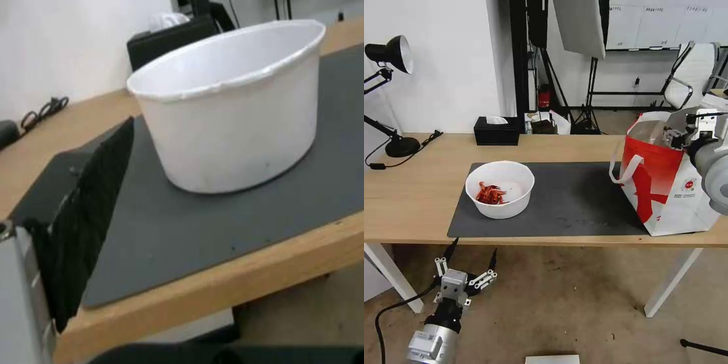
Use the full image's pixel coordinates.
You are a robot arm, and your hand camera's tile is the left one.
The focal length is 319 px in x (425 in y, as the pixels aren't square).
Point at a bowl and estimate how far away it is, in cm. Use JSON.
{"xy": [230, 104], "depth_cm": 28.1}
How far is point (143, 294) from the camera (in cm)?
25.6
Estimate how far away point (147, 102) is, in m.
0.315
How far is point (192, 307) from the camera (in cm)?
25.6
